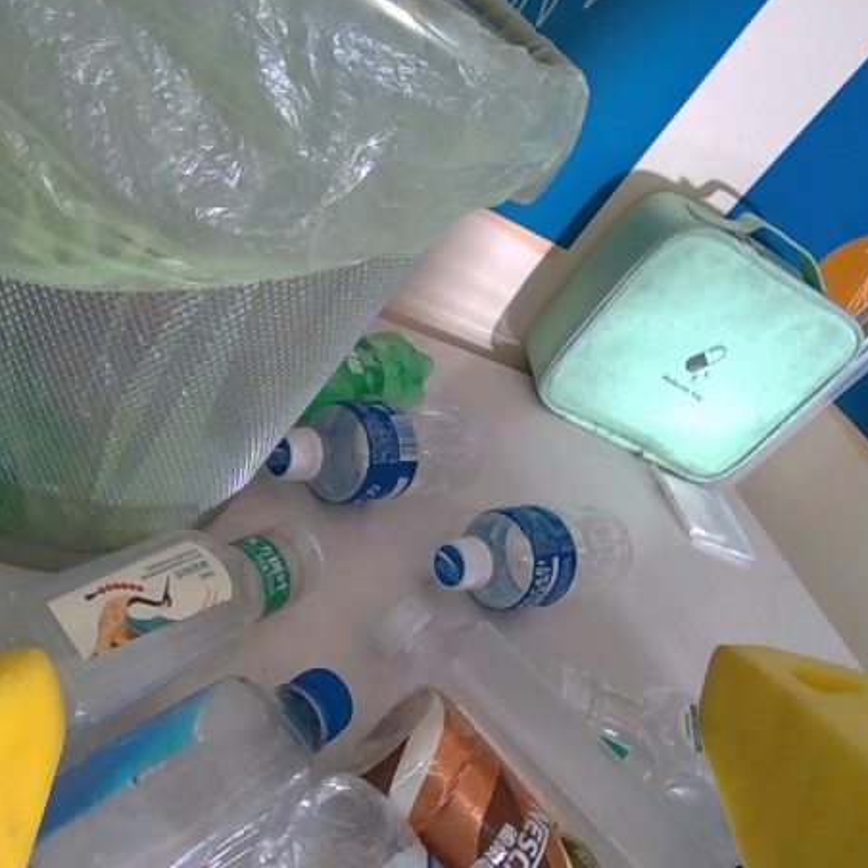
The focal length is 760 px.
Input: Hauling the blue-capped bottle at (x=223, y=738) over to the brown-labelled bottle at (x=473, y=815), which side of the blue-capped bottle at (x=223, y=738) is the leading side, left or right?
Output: Right.
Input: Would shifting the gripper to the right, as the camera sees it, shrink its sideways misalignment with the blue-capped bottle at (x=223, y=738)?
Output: No.
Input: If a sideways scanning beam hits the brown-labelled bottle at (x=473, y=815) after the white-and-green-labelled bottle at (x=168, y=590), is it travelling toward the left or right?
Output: Right.
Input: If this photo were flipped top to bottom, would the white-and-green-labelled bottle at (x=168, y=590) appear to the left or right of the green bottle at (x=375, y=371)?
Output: Left.
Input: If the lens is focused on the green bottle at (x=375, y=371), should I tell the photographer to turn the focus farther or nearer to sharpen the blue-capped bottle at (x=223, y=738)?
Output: Nearer.
